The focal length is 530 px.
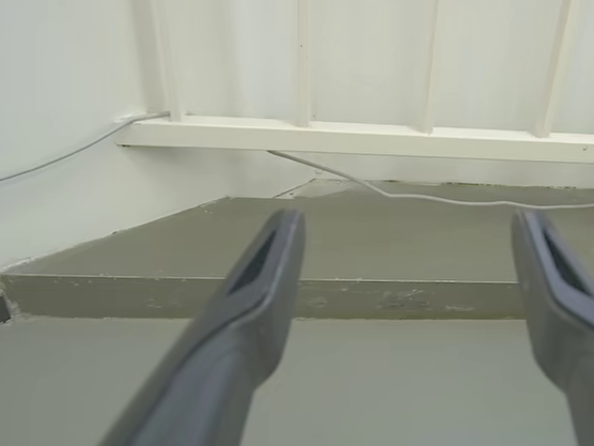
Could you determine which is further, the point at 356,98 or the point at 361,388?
the point at 356,98

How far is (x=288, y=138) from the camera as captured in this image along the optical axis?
794mm

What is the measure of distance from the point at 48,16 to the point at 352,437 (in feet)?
2.071

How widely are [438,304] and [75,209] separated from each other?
55.3 cm

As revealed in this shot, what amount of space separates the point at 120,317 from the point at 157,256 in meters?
0.101

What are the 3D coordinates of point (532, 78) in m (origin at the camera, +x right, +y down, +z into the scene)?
(0.461, -0.286, 0.954)

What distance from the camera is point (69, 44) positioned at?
70.6cm

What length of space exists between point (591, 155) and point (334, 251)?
0.439m

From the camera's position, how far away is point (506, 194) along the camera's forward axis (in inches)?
38.67

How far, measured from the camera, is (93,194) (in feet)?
2.707

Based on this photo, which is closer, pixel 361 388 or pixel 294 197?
pixel 361 388

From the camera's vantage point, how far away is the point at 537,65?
940 mm

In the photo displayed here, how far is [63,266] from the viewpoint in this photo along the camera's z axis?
80.4cm

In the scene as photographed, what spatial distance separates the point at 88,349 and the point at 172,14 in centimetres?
48.1

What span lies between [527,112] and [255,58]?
0.543 meters

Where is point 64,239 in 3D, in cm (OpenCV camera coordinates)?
(-33.7, 2.2, 82.7)

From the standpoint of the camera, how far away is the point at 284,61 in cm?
94.3

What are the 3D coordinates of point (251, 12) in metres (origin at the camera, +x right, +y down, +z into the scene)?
(-0.074, -0.346, 0.859)

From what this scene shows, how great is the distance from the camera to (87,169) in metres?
0.800

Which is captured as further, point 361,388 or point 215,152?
point 215,152

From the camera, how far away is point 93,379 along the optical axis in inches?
28.40
